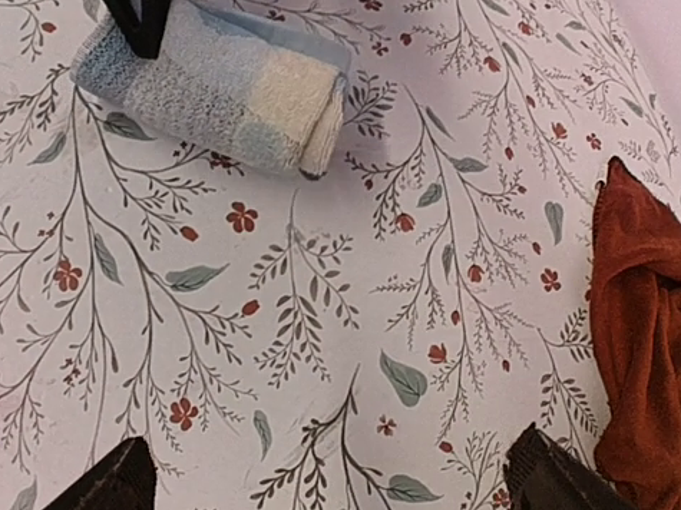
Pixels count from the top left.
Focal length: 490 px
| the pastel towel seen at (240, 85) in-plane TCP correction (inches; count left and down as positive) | 2, -2 |
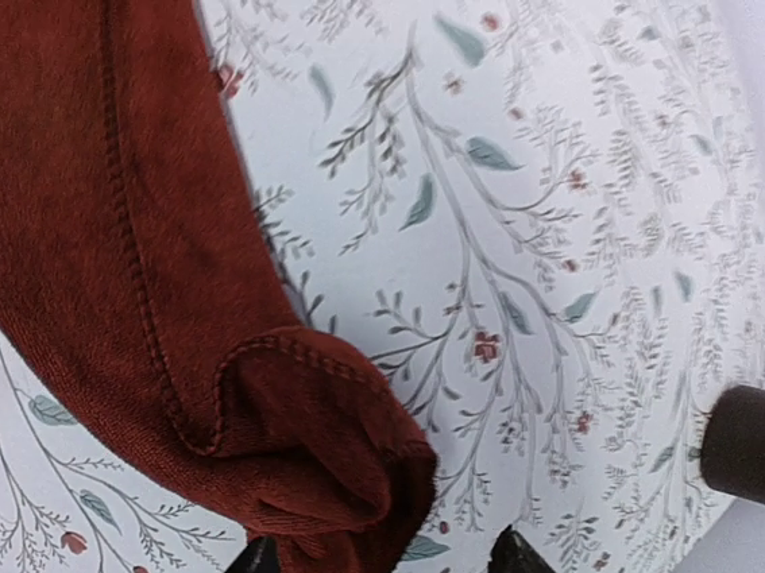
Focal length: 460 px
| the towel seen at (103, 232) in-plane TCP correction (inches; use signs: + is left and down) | 4, -2 |
